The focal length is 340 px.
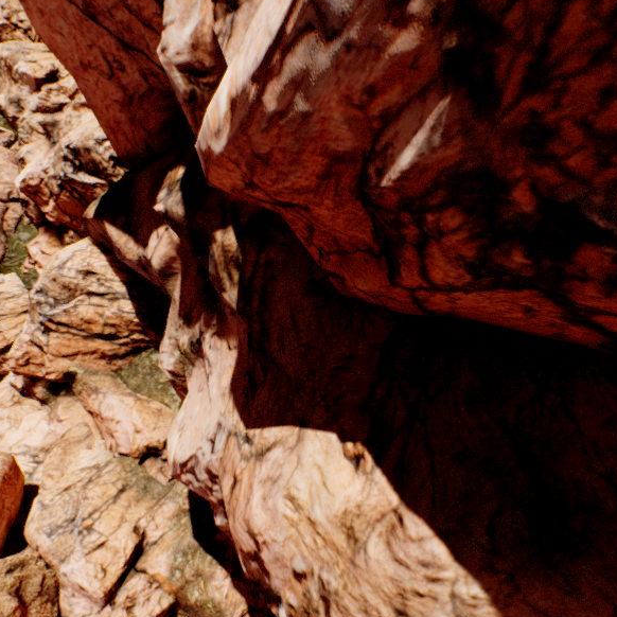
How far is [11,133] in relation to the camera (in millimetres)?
35237

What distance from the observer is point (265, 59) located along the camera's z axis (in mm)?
5543

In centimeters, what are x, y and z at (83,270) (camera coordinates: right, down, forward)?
(-1825, -302, 2696)

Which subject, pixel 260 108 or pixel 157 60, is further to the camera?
pixel 157 60

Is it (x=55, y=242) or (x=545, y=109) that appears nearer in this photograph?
(x=545, y=109)

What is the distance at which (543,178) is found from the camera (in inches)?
158

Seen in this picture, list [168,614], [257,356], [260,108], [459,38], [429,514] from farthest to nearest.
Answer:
[168,614]
[257,356]
[429,514]
[260,108]
[459,38]

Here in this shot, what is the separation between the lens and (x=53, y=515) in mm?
20468

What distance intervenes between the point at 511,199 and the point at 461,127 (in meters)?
1.10

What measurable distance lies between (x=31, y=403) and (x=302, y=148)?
3448 cm

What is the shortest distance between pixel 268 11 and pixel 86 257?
92.0 ft

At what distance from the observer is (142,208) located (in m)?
22.7

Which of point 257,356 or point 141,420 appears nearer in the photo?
point 257,356

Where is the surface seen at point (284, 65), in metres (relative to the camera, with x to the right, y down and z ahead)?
(-0.37, -3.71, 5.24)

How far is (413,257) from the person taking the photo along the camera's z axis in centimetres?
652

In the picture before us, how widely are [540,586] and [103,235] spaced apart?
32.1 meters

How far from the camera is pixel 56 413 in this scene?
27620 mm

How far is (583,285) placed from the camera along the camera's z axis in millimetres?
4256

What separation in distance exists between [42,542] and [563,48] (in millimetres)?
29853

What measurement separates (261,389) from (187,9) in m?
12.1

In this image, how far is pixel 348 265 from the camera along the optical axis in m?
9.15

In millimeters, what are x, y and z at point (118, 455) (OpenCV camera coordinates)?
(-14450, 11148, 25068)

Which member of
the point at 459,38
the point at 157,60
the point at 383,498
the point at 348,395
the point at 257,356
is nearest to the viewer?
the point at 459,38
